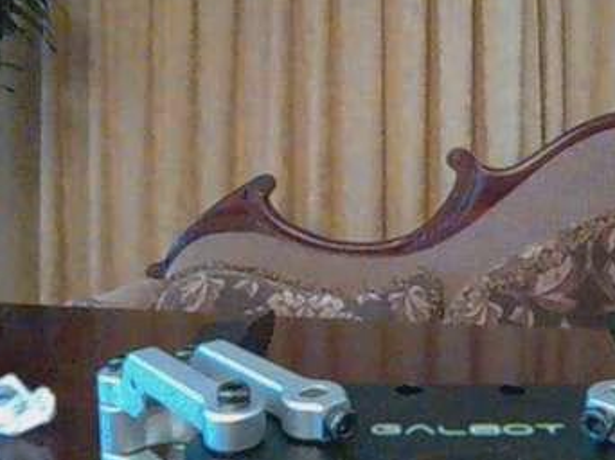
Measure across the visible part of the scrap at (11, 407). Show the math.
Actual span ≈ 3.9 cm
Opposite edges: (6, 437), (18, 377)
Span in pixels = √((18 - 6)² + (437 - 377)²) = 61 px
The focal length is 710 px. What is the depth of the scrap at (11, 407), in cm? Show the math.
Distance from the camera = focal length × actual span / span in pixels = 710 × 3.9 / 61 = 45.4 cm
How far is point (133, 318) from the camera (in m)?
0.746
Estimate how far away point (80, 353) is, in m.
0.634
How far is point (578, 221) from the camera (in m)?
1.779
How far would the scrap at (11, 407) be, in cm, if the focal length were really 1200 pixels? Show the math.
Distance from the camera = focal length × actual span / span in pixels = 1200 × 3.9 / 61 = 76.7 cm
